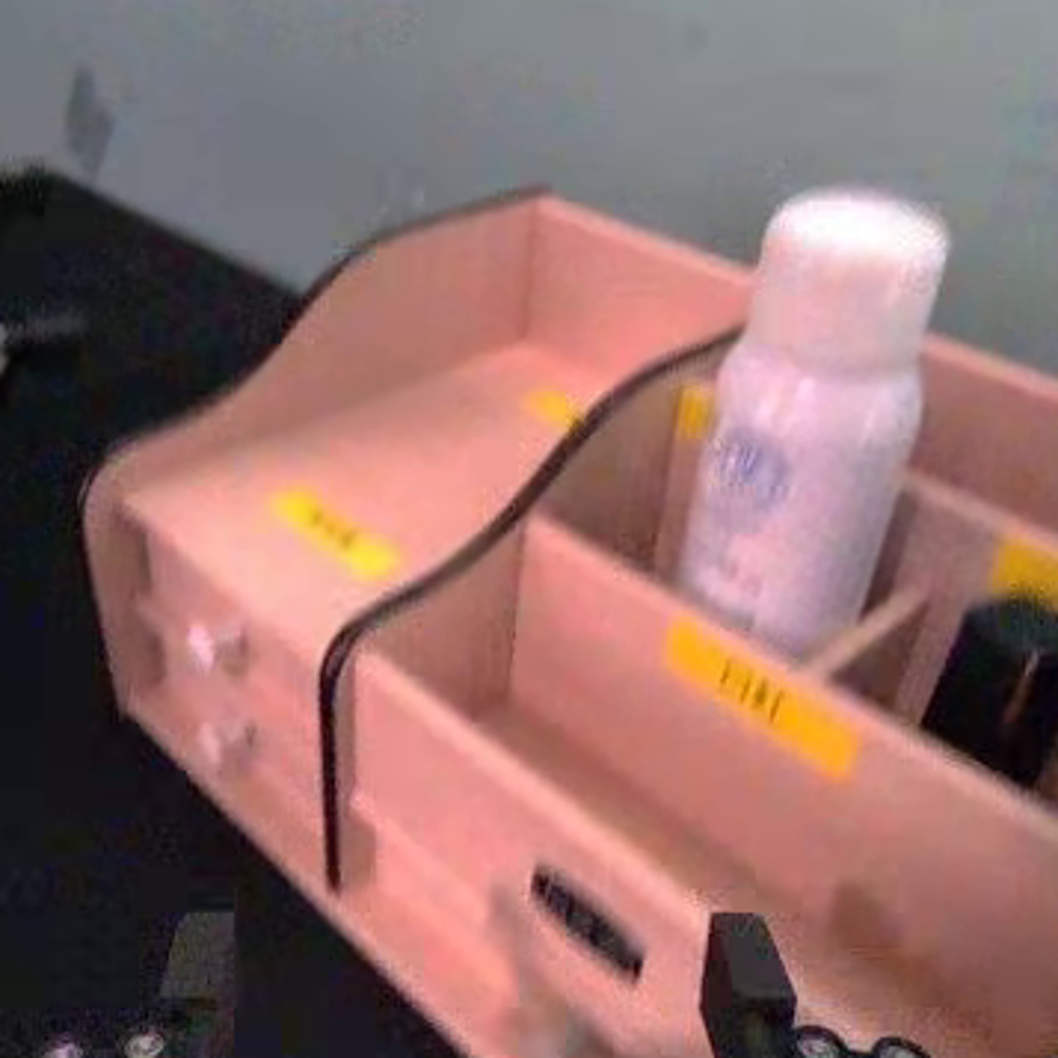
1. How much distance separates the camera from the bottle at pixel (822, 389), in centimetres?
23.6 cm.
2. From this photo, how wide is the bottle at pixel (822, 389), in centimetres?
4.3 cm.
